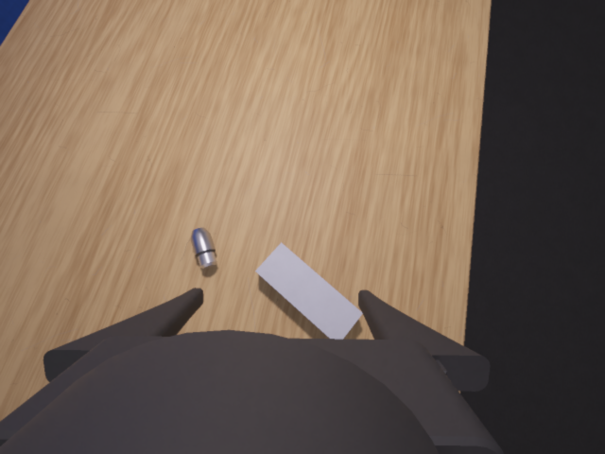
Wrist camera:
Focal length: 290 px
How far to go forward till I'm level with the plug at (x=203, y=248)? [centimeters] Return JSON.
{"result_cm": 13.1}
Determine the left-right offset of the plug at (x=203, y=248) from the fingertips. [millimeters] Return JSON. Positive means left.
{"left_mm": 81}
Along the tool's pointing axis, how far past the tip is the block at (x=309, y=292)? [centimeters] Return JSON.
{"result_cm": 11.3}
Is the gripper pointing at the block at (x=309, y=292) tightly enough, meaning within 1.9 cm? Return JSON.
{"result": false}
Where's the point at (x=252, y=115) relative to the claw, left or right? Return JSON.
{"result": "left"}
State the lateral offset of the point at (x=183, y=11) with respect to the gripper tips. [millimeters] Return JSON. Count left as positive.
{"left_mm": 140}
